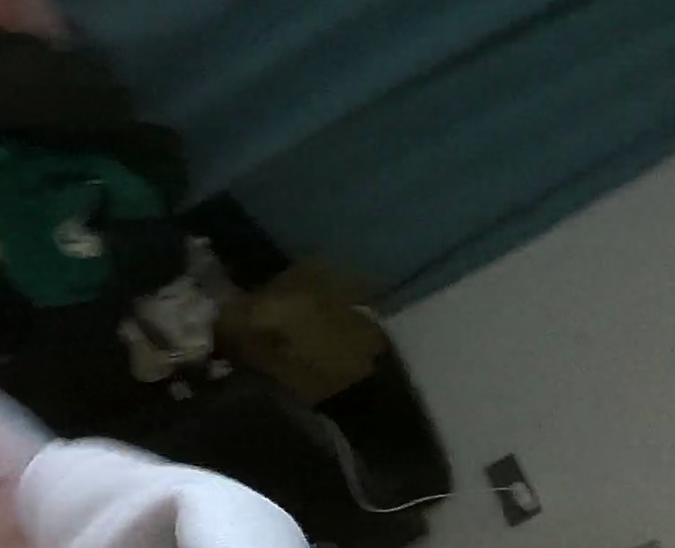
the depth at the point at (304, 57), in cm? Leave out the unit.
150
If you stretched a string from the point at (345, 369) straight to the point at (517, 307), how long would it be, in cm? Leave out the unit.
58
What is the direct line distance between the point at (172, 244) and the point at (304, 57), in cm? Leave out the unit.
58
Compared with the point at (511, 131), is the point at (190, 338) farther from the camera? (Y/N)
N
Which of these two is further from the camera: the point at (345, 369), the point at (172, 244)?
point at (345, 369)
